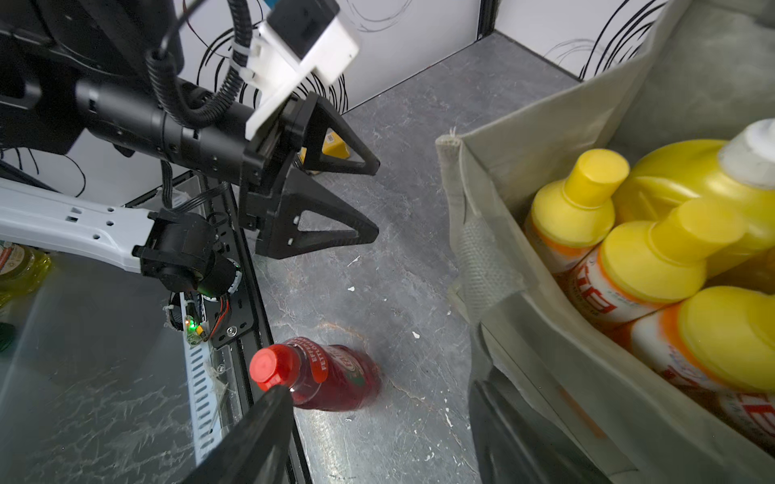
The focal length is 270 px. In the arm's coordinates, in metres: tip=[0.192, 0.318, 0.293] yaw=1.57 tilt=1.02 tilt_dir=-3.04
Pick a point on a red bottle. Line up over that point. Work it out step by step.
Red bottle: pixel (329, 377)
Going straight down, the gripper lands at: (417, 412)
Offset right in the picture ≈ -0.064 m
Offset up in the picture ≈ 0.020 m
Picture right, in the arm's axes = (cos(yaw), sin(yaw)) = (cos(1.57), sin(1.57)) = (0.001, 1.000)
Picture up, in the arm's axes = (-sin(yaw), cos(yaw)) = (-1.000, 0.001)
Move = offset right × picture right + offset up × picture up = -0.064 × (0.001, 1.000) + 0.020 × (-1.000, 0.001) = (-0.020, -0.064) m
Target = tip + move = (0.192, 0.318) + (-0.020, -0.064) = (0.172, 0.254) m
Distance to move = √((-0.020)² + (-0.064)²) = 0.067 m
Lined up before moving (within 0.02 m)? 0.067 ≥ 0.02, so no
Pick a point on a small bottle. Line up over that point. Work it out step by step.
Small bottle: pixel (569, 222)
Going straight down, the gripper lands at: (417, 412)
Offset right in the picture ≈ 0.123 m
Offset up in the picture ≈ 0.104 m
Picture right, in the arm's axes = (cos(yaw), sin(yaw)) = (cos(1.57), sin(1.57)) = (0.001, 1.000)
Picture up, in the arm's axes = (-sin(yaw), cos(yaw)) = (-1.000, 0.001)
Move = offset right × picture right + offset up × picture up = 0.123 × (0.001, 1.000) + 0.104 × (-1.000, 0.001) = (-0.104, 0.123) m
Target = tip + move = (0.192, 0.318) + (-0.104, 0.123) = (0.088, 0.441) m
Distance to move = √((-0.104)² + 0.123²) = 0.161 m
Lined up before moving (within 0.02 m)? 0.161 ≥ 0.02, so no
